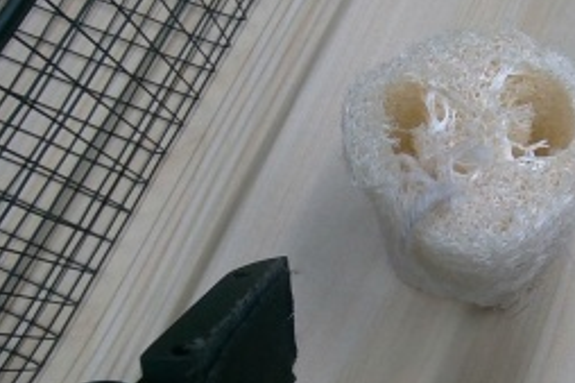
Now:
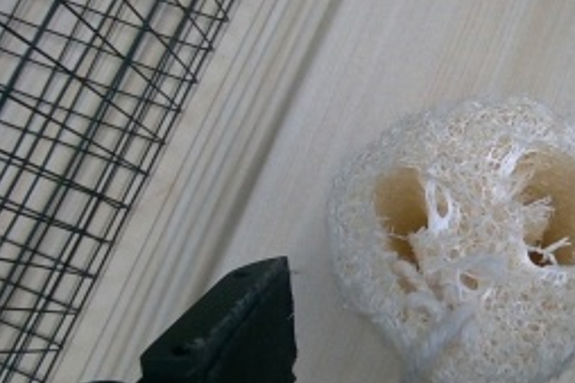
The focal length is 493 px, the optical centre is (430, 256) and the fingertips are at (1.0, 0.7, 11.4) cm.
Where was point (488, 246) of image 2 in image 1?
[477, 139]
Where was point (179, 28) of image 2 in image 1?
[202, 26]
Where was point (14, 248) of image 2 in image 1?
[21, 243]
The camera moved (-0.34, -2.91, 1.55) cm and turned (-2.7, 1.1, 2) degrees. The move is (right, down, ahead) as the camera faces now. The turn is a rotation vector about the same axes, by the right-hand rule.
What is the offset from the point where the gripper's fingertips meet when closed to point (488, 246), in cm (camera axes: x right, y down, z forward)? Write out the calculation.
Same point in image 1: (477, 139)
Lens distortion: small
With the camera's turn undone = (477, 139) rotated by (2.7, -1.1, -2) degrees = (463, 113)
Shift in y = 113 − 246 = -133 px
Pixels from centre = 113 − 256 = -143 px
Depth = (focal length × move down − pixels from centre × move ahead) / shift = (493 × (-2.91) − (-143) × 1.55) / (-133) = (-1434.63 − (-221.65)) / (-133) = -1212.98 / (-133) = 9.1 cm
Right of the camera = (x − centre x) × depth / focal length = (488 − 430) × 9.1 / 493 = 1.1 cm
Down from the camera = (y − centre y) × depth / focal length = (246 − 256) × 9.1 / 493 = -0.2 cm
Offset = (right, down, depth) − fingertips = (1.1, -0.2, 9.1) − (1.0, 0.7, 11.4) = (0.1, -0.9, -2.3) cm
Between the fingers? maybe
